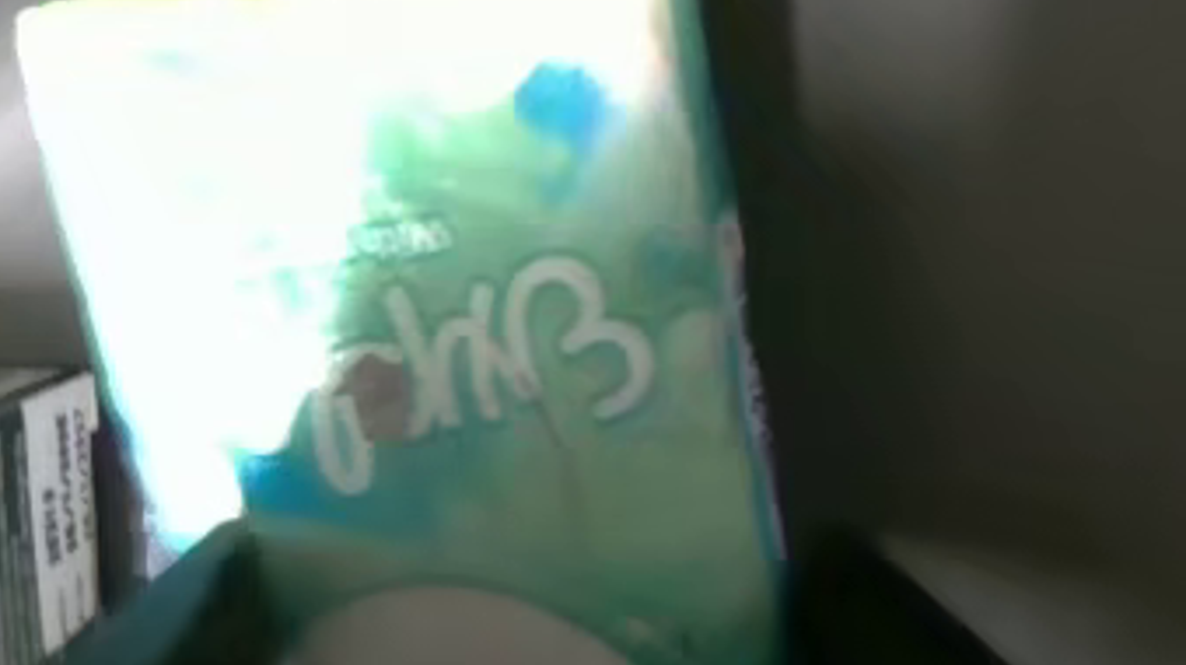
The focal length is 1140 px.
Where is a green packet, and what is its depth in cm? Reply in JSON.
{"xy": [379, 131], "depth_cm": 7.9}
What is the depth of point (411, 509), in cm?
8.1
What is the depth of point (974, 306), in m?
0.105
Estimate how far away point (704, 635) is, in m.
0.079
